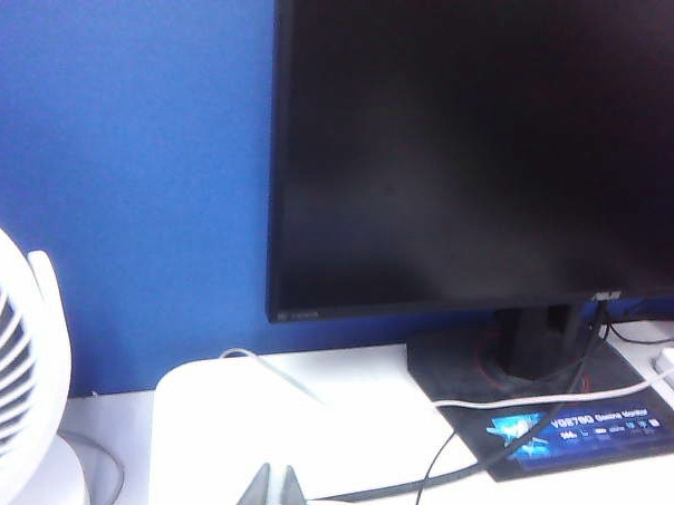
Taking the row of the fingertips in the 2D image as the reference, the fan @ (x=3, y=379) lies above it.
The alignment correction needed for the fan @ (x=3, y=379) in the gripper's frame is 173 mm left and 114 mm down.
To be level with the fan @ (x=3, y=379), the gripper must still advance 154 mm.
